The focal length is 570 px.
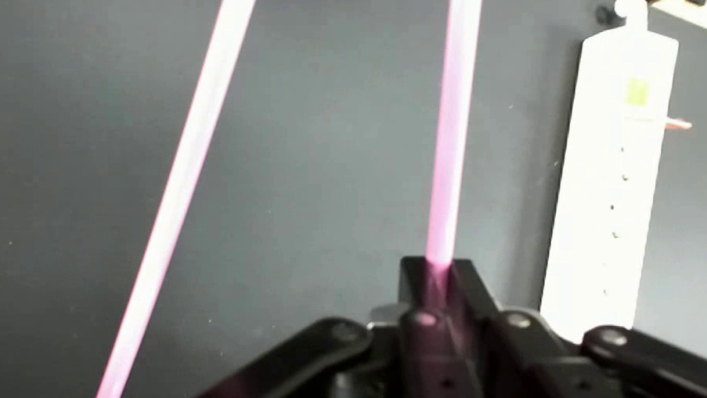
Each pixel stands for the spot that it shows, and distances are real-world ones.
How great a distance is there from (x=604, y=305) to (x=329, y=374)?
367mm

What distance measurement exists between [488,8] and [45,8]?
0.908 feet

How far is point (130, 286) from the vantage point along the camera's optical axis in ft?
1.07

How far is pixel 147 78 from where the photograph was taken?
0.33 metres

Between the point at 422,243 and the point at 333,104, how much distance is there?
0.365 feet

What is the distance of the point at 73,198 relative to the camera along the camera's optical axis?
12.43 inches

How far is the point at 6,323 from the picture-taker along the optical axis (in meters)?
0.30

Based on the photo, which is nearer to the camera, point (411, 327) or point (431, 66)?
point (411, 327)

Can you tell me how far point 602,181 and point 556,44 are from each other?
0.345 ft

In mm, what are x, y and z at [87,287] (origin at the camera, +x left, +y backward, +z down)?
(151, -319, 50)

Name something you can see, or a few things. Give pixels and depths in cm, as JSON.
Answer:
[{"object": "white power strip", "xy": [603, 208], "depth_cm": 42.3}]

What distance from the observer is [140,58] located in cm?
32.7

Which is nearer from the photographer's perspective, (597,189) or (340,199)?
(340,199)

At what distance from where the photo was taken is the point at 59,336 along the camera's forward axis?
31.3 centimetres

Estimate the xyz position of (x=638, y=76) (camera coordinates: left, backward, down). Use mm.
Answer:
(-197, -411, -84)

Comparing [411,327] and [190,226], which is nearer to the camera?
[411,327]

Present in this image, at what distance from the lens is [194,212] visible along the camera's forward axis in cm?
34.0

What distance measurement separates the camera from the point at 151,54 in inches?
12.97
